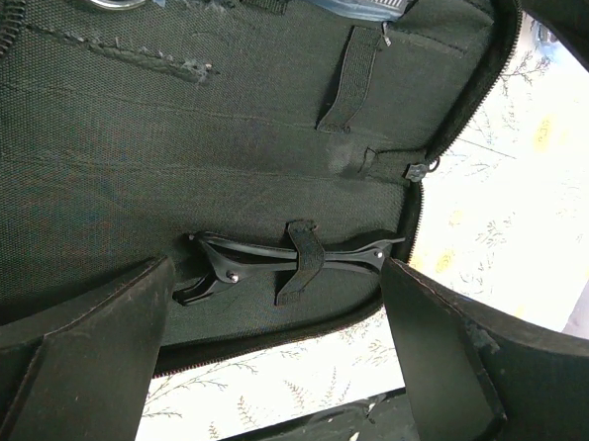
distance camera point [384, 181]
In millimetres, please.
Approx. 206 mm.
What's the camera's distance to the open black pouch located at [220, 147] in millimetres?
Approx. 150 mm.
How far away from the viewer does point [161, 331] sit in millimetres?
Approx. 136 mm.
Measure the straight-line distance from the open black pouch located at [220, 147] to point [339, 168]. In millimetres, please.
Approx. 60 mm.
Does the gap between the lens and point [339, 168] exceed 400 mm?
Nope.
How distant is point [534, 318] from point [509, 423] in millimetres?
Approx. 510 mm.
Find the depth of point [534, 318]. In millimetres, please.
Approx. 497 mm.
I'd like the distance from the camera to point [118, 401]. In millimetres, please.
Approx. 99 mm.
